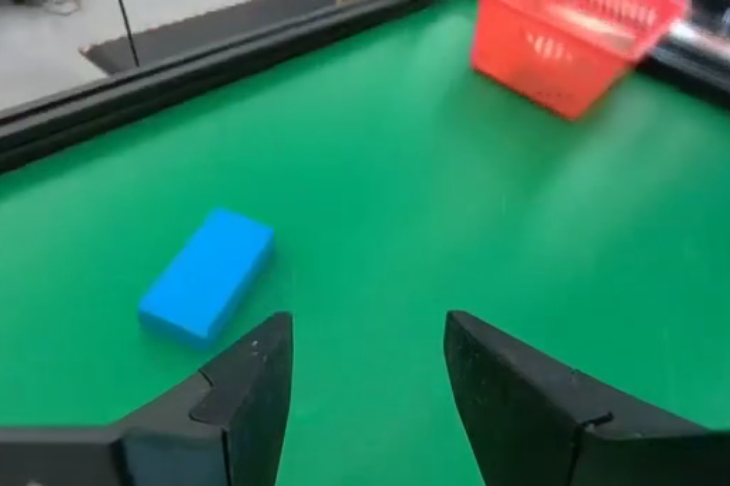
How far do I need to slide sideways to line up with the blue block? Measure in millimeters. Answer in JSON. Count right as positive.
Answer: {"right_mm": -61}
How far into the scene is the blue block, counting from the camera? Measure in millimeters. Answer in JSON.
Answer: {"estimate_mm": 173}
